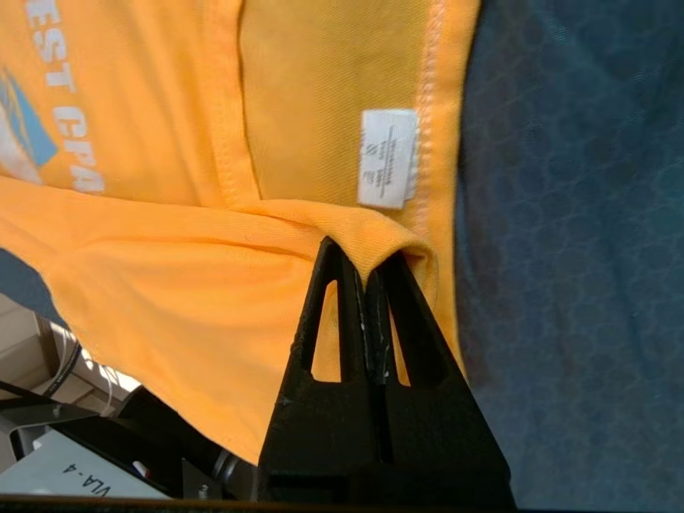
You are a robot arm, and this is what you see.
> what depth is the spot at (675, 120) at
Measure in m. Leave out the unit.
0.106
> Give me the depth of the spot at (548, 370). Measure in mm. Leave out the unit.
137
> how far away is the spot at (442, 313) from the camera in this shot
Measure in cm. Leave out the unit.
14.0
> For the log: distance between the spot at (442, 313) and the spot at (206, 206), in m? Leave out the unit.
0.090
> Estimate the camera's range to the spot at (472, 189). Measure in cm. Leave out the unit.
12.9
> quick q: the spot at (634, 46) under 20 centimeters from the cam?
Yes
